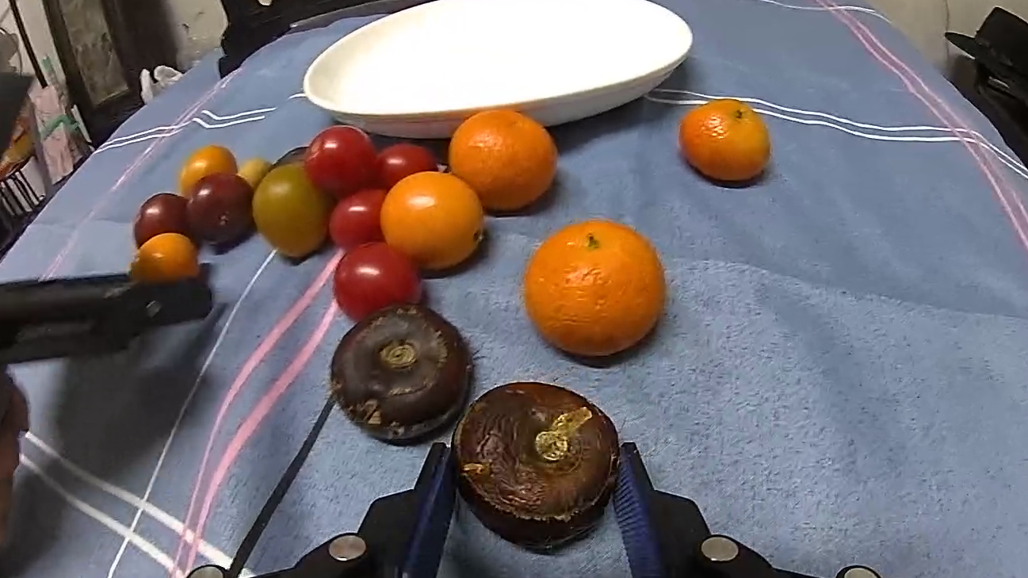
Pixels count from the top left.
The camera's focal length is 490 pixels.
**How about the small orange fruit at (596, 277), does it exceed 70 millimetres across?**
no

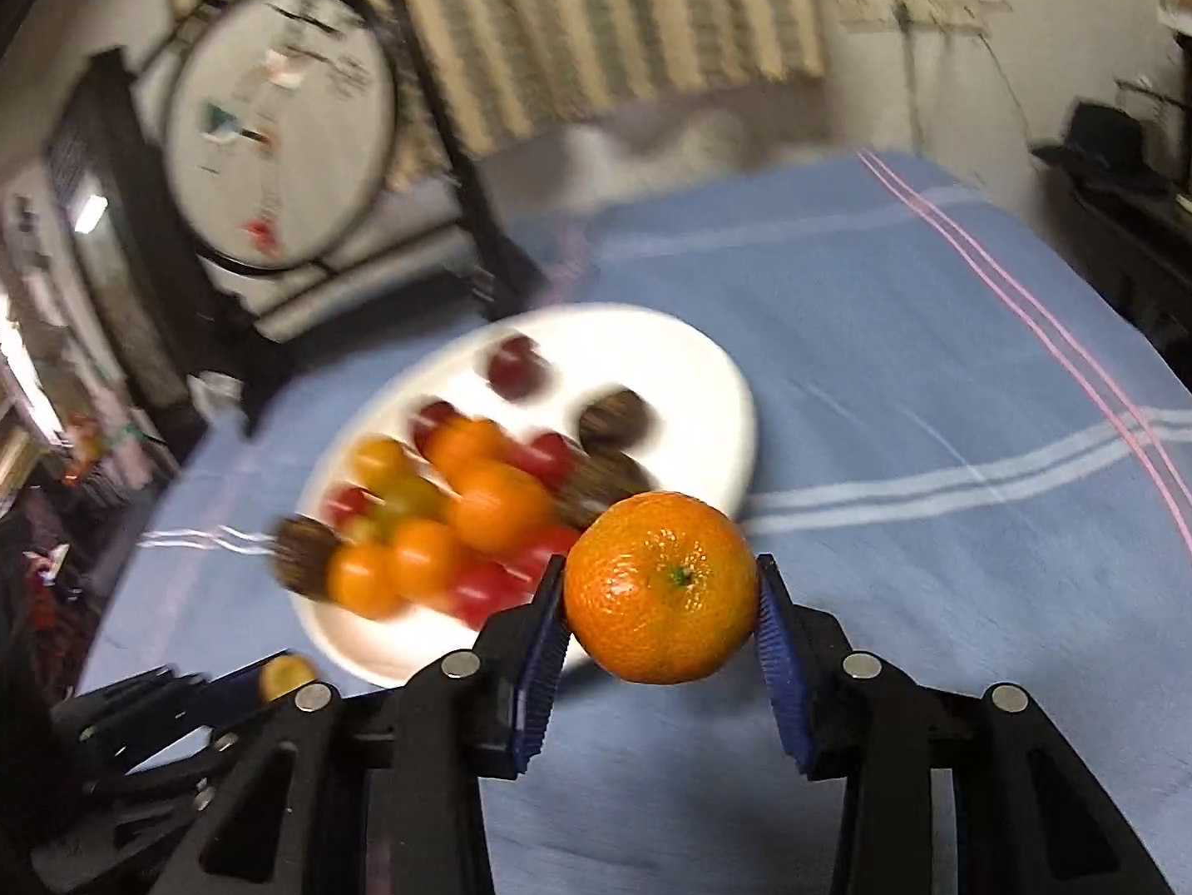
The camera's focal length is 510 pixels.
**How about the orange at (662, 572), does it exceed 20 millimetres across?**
yes

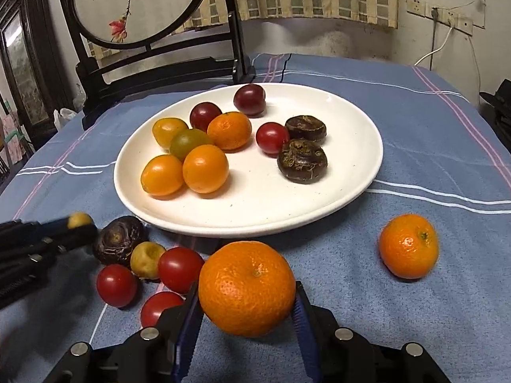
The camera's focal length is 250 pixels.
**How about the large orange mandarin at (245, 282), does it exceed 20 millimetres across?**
yes

